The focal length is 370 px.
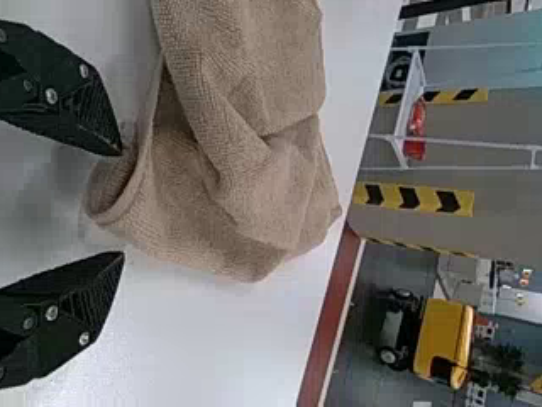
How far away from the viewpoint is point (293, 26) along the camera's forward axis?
1.010 feet

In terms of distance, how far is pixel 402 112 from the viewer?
1.789 m

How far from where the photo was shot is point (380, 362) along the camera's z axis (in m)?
3.826

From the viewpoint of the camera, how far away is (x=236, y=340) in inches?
12.77

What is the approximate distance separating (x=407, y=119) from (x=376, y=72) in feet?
4.704

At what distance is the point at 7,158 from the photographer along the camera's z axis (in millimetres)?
167

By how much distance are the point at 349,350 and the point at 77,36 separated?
3230 mm

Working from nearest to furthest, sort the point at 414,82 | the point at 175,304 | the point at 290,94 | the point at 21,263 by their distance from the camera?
the point at 21,263 < the point at 175,304 < the point at 290,94 < the point at 414,82

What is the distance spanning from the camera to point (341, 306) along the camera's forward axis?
9.117 feet

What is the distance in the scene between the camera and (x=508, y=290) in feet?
39.058

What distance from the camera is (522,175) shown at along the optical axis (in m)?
1.742

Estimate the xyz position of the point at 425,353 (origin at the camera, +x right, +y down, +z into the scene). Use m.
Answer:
(1.404, 1.364, 3.403)

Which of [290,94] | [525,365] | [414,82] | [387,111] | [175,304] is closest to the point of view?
[175,304]

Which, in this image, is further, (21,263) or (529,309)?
(529,309)

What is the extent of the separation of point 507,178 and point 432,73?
77.1 centimetres

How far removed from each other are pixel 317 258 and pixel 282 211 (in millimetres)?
174

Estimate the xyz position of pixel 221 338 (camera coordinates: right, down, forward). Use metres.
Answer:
(-0.042, 0.113, 0.307)

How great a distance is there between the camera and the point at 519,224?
5.974 ft

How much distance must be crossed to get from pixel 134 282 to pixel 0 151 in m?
0.108

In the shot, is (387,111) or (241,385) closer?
(241,385)

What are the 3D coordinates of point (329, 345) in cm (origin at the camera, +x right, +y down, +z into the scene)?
(41.7, 102.0, 267.3)

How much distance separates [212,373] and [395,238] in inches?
95.51

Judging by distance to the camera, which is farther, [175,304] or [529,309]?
[529,309]
